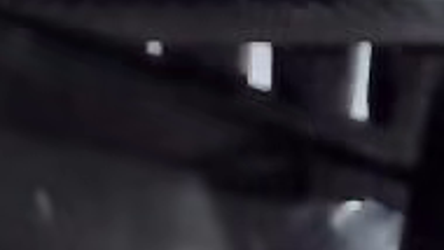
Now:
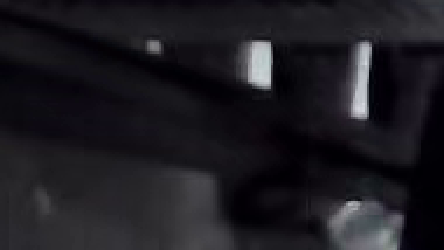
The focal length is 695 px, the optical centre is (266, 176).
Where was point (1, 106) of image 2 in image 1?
moved
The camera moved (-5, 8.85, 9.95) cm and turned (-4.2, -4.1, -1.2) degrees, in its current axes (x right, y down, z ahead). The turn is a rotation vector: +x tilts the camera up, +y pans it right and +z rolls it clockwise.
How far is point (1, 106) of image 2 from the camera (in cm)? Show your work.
In image 1: it moved, so can't triangulate
Depth ≈ 9.6 cm
